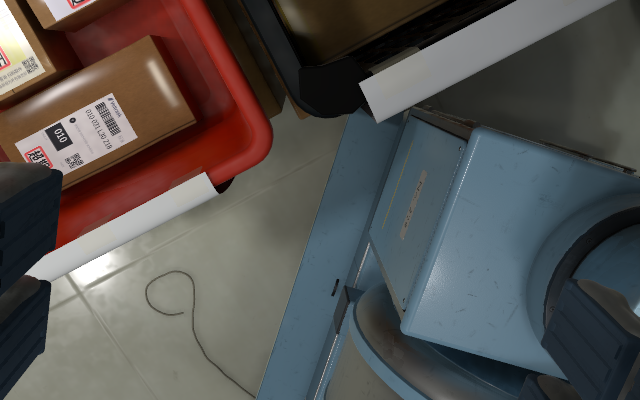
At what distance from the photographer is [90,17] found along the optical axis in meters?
0.68

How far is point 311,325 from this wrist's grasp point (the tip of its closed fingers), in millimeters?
967

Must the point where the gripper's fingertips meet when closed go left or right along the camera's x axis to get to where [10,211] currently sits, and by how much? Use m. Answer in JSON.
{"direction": "left", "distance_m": 0.054}

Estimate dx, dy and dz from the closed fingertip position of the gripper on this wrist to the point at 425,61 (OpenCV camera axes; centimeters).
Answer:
(6.9, -11.4, 22.2)

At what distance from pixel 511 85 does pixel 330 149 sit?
14.70 inches

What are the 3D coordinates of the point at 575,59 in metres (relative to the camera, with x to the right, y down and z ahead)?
(0.494, -0.272, 1.149)

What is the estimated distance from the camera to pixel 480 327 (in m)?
0.61

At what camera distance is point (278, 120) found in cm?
115.6

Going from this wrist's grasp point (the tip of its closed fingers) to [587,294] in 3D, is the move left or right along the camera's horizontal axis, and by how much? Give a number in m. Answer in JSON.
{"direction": "right", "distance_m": 0.066}

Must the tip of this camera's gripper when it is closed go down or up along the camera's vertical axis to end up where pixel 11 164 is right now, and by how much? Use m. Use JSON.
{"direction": "up", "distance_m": 0.035}

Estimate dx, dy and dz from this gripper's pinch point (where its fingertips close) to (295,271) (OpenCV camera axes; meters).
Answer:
(-0.047, 0.121, 1.086)

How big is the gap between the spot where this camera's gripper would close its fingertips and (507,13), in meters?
0.28

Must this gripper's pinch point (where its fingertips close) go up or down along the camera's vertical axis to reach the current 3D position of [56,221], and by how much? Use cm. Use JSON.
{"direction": "up", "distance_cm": 2.3}

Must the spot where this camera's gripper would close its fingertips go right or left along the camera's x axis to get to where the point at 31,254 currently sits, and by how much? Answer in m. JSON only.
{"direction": "left", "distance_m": 0.056}

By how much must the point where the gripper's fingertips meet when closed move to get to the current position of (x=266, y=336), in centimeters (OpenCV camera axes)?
(-11.0, 26.3, 111.8)

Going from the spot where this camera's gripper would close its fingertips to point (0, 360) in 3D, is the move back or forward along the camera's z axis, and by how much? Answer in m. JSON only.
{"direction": "back", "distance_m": 0.025}

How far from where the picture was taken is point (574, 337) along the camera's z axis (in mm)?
136

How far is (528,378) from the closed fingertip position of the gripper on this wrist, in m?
0.06

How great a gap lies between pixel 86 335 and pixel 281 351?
445 mm

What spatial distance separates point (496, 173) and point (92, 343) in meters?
1.00
